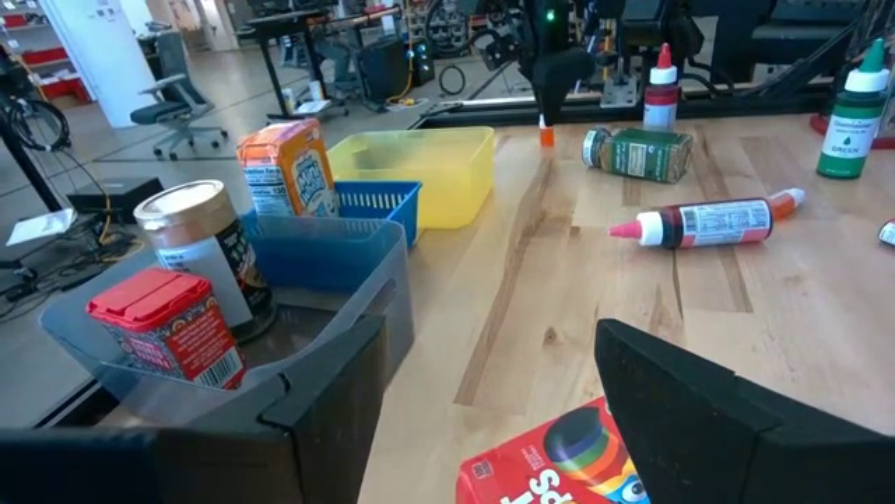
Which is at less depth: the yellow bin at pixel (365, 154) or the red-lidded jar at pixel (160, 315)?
the red-lidded jar
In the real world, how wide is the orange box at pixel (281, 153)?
0.076 meters
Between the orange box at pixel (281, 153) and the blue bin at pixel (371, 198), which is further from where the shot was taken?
the blue bin
